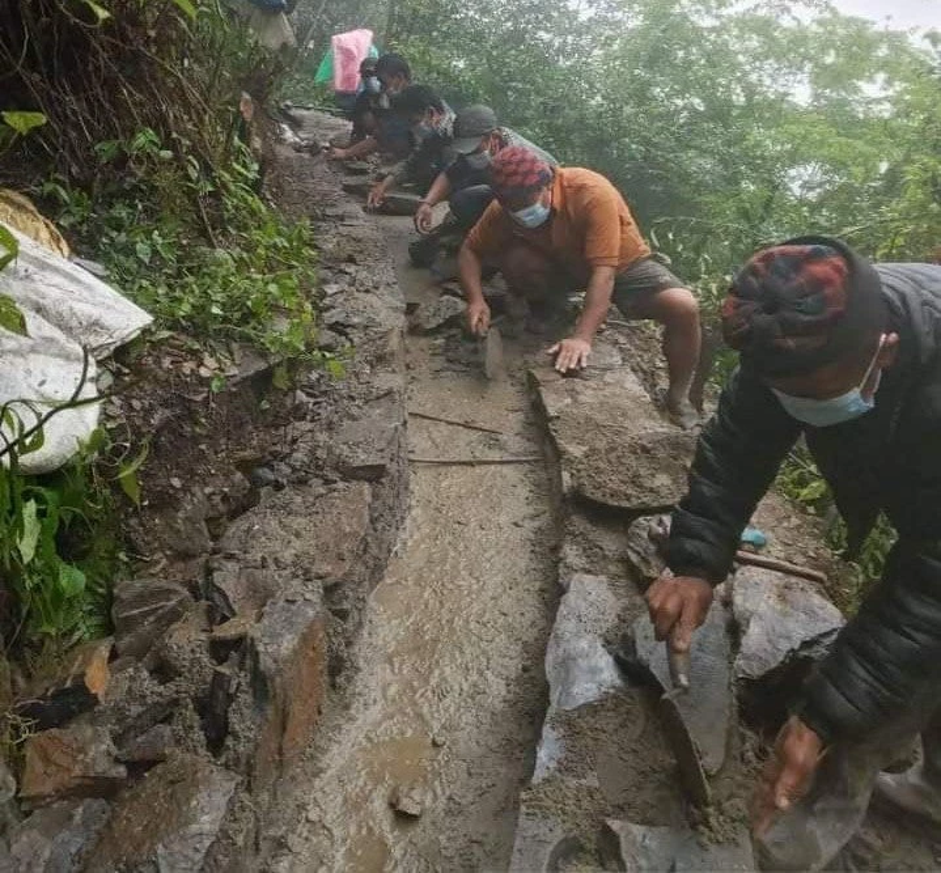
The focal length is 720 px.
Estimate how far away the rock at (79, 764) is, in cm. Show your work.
Endpoints: (20, 772), (127, 772)
Actual span ≈ 27.7 cm
Span in pixels = 127 − 20 = 107 px
Distance from the camera = focal length × actual span ÷ span in pixels = 720 × 27.7 ÷ 107 = 186.4 cm
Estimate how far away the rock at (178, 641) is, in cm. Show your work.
Endpoints: (194, 602), (194, 682)
Actual span ≈ 24.6 cm
Span in pixels = 682 − 602 = 80 px
Distance from the camera = focal length × actual span ÷ span in pixels = 720 × 24.6 ÷ 80 = 221.4 cm
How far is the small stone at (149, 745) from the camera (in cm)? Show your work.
Endpoints: (120, 760), (172, 728)
Actual span ≈ 16.7 cm
Span in pixels = √((172 − 120)² + (760 − 728)²) = 61 px
Distance from the camera = focal length × actual span ÷ span in pixels = 720 × 16.7 ÷ 61 = 197.1 cm
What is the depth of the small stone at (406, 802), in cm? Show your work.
Endpoints: (408, 786), (409, 819)
Actual span ≈ 9.8 cm
Span in pixels = √((409 − 408)² + (819 − 786)²) = 33 px
Distance from the camera = focal length × actual span ÷ span in pixels = 720 × 9.8 ÷ 33 = 213.8 cm
